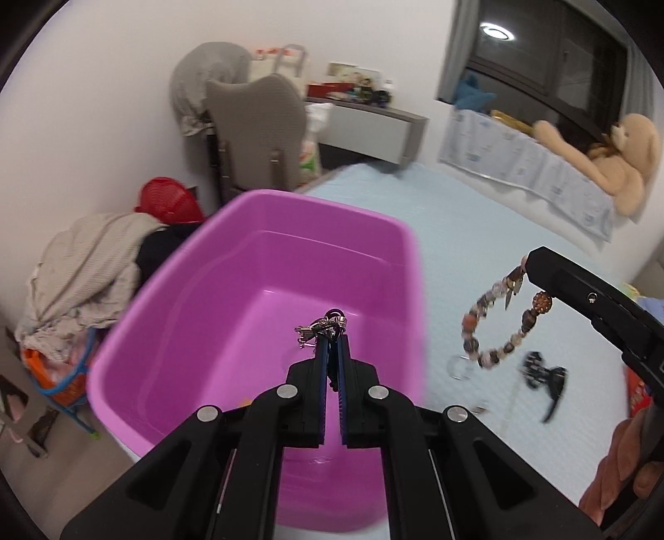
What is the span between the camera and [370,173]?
941 millimetres

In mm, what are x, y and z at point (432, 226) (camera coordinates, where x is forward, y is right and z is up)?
(725, 306, 159)

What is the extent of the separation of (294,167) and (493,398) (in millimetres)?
859

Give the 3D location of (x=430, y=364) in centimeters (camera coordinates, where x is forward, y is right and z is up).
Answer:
(39.1, 16.5, -14.6)

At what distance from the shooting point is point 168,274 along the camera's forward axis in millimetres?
216

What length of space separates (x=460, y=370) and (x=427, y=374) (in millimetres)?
68

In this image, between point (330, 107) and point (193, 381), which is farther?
point (330, 107)

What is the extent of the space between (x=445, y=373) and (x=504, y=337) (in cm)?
19.3

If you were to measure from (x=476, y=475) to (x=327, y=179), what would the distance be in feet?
2.998

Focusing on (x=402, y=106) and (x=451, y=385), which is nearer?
(x=451, y=385)

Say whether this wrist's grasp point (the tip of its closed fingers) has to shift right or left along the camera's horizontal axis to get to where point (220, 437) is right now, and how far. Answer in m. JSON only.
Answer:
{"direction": "left", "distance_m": 0.033}

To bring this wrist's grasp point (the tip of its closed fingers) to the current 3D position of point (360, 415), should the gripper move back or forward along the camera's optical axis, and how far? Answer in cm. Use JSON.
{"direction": "back", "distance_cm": 5.9}

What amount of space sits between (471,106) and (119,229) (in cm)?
160.6

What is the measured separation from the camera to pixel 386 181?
0.914 meters

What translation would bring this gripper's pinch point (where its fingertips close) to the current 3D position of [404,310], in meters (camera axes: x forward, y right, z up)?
(0.112, 0.071, 0.004)

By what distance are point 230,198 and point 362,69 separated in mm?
969

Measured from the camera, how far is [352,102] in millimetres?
856

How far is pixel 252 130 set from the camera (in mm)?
725

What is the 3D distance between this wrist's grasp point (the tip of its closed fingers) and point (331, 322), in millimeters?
12

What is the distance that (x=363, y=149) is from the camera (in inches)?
36.52

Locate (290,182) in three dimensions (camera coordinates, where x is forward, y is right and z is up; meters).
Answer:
(0.856, -0.149, 0.343)

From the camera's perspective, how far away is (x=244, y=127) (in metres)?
0.728

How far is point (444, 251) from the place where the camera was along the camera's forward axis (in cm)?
63.7

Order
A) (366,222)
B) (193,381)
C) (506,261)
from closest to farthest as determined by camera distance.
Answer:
1. (193,381)
2. (366,222)
3. (506,261)

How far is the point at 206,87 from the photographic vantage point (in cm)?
61.5

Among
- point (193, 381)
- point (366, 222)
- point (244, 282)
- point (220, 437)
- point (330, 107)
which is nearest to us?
point (220, 437)
